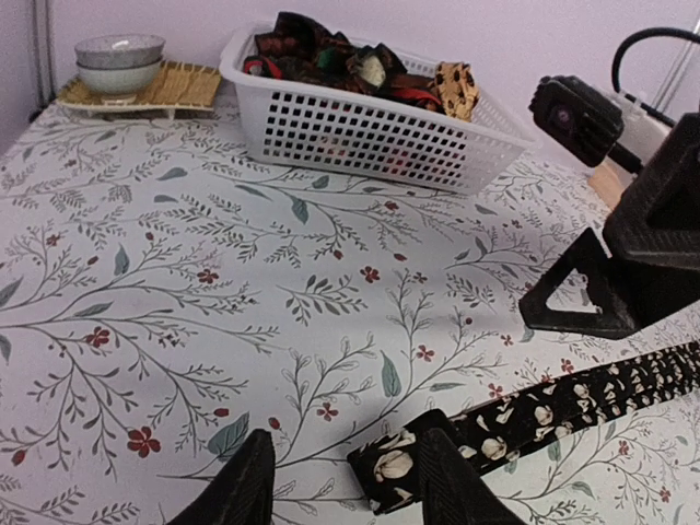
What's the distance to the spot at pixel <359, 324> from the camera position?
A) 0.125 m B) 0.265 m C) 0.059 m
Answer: B
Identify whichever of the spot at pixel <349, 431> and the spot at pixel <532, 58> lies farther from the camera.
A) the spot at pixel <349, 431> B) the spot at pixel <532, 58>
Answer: B
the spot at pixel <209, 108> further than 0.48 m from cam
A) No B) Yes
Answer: A
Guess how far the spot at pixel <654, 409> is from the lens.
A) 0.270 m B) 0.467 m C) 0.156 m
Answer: A
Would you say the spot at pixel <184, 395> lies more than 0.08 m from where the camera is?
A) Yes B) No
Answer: A
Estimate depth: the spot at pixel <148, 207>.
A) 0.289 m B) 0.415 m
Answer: A
